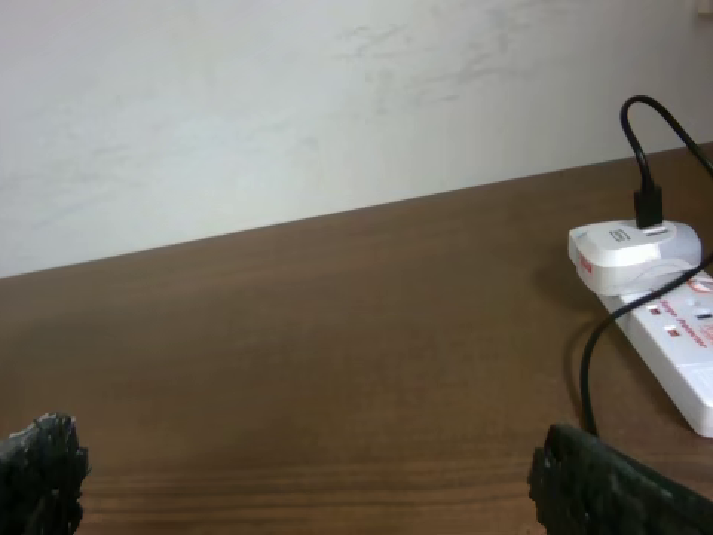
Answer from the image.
<question>Give me the range from the camera to pixel 5,263. No need to be exact.</question>
<answer>66 cm</answer>
<question>Looking at this photo, what's the depth of pixel 336,28? No need to be exact.</question>
<answer>52 cm</answer>
<question>Depth-wise, how much farther is pixel 375,134 than pixel 20,464? No need to be exact.</question>
<answer>51 cm</answer>
<question>Distance of pixel 416,30 from the lens? No need to be exact.</question>
<answer>53 cm</answer>
<question>What's the z-distance of pixel 440,37 from the camera? No need to be exact.</question>
<answer>53 cm</answer>
<question>Estimate depth: pixel 39,254. No need to be exact.</question>
<answer>66 cm</answer>
